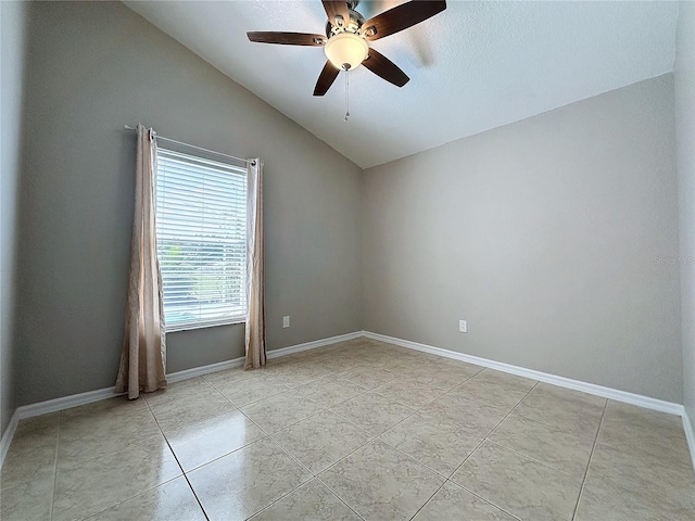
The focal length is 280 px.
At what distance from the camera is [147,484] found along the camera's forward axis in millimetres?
1316

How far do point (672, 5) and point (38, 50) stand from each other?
161 inches

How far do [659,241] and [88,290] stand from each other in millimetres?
4229

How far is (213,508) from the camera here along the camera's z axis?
1191 millimetres

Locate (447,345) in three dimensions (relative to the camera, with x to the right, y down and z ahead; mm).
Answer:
(1136, 964, 3174)

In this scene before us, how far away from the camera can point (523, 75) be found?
7.32ft

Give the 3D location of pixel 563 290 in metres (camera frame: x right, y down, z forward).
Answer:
(1.86, 0.26, 2.42)

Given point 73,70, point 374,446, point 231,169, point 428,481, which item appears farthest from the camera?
point 231,169

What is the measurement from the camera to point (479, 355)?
292 centimetres

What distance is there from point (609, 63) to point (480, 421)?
2679 mm

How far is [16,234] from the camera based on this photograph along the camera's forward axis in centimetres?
180

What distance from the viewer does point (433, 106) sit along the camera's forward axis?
2.74 meters

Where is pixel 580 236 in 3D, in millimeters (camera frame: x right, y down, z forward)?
(1940, -203, 2338)

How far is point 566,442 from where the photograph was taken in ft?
5.39

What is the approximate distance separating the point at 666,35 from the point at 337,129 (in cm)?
268

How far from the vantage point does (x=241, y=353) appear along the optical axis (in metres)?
2.92

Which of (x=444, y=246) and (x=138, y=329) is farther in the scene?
(x=444, y=246)

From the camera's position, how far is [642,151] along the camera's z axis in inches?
82.2

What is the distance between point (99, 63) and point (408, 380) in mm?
3644

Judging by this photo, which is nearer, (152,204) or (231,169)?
(152,204)

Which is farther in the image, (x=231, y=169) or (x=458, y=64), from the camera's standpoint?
(x=231, y=169)

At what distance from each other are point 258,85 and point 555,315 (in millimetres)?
3612

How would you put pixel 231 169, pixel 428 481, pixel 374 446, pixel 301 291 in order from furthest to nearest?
pixel 301 291 > pixel 231 169 > pixel 374 446 > pixel 428 481
